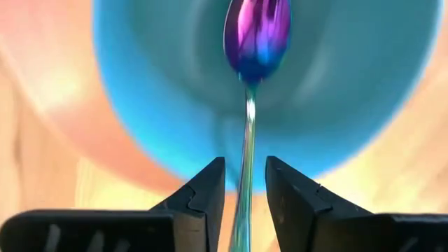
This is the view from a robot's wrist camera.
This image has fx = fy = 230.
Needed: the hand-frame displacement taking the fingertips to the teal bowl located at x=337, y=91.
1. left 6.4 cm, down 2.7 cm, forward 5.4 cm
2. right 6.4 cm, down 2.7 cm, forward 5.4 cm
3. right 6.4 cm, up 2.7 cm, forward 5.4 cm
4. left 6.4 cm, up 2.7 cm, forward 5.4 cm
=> 3. right 6.4 cm, up 2.7 cm, forward 5.4 cm
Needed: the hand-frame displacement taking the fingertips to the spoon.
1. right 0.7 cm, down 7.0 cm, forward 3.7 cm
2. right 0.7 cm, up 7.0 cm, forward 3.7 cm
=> 2. right 0.7 cm, up 7.0 cm, forward 3.7 cm
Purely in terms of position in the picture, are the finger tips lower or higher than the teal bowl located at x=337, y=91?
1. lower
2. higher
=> 1. lower
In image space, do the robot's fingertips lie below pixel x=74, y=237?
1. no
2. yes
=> 1. no
